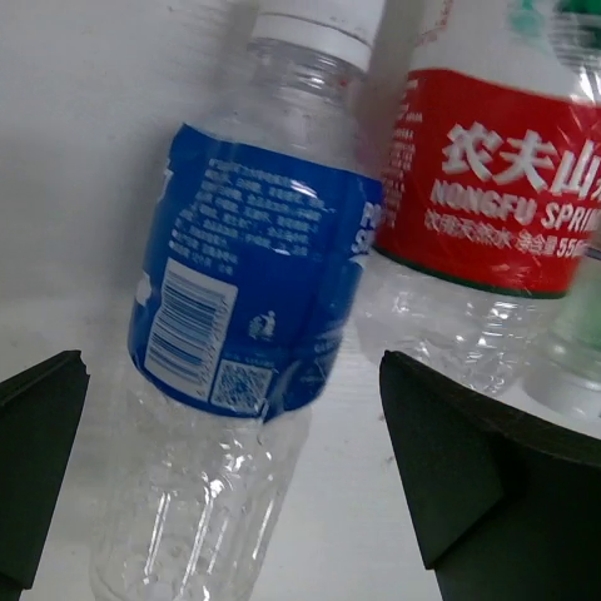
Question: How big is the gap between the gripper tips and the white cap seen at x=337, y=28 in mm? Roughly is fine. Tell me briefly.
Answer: Right now, the white cap seen at x=337, y=28 is 95 millimetres from the gripper tips.

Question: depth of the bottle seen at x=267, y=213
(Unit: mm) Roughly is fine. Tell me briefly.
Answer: The bottle seen at x=267, y=213 sits 116 millimetres from the camera.

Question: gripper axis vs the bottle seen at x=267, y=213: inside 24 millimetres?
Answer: no

